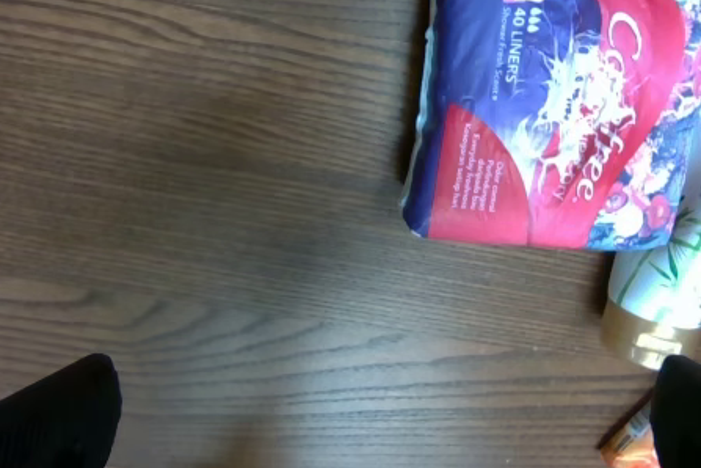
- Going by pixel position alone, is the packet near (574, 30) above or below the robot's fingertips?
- Above.
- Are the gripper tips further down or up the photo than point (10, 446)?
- Up.
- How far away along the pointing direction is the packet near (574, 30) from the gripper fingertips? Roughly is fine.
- Approx. 15 cm.
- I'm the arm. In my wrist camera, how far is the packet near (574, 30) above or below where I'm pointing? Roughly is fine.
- Up by 4 cm.
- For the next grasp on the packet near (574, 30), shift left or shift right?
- Right.
